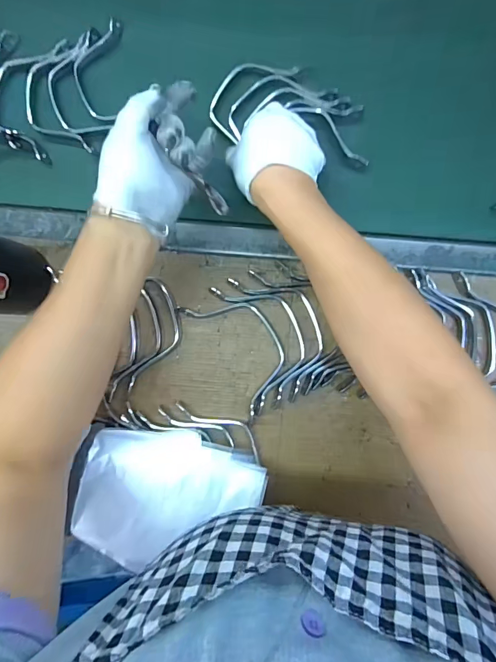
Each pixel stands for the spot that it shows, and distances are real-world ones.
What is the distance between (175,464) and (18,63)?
1.578 feet

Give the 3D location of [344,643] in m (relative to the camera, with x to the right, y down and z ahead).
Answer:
(0.049, 0.155, 0.206)

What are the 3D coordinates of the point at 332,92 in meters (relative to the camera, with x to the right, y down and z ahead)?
(0.099, -0.276, 0.424)

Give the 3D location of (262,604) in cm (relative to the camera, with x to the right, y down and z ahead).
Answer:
(0.9, 14.8, 22.7)

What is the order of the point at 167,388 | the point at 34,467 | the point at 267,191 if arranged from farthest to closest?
the point at 167,388 → the point at 267,191 → the point at 34,467

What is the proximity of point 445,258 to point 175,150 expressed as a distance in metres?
0.305

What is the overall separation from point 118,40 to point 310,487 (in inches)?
21.76

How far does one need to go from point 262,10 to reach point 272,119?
21.9 centimetres

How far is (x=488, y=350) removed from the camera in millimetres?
405

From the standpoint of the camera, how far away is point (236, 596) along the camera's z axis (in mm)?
232

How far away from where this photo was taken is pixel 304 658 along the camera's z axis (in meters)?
0.195

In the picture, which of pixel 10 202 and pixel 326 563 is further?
pixel 10 202

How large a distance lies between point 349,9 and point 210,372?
0.454m

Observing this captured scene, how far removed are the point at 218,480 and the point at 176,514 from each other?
49 mm

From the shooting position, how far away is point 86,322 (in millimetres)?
317

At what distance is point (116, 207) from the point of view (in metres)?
0.297

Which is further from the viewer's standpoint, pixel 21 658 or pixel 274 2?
pixel 274 2

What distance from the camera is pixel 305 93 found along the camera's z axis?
426mm

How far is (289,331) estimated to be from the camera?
430 millimetres

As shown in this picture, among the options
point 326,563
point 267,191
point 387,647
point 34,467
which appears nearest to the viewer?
point 387,647

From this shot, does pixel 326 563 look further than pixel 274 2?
No

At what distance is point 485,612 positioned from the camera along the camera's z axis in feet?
0.703

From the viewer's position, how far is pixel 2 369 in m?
0.309
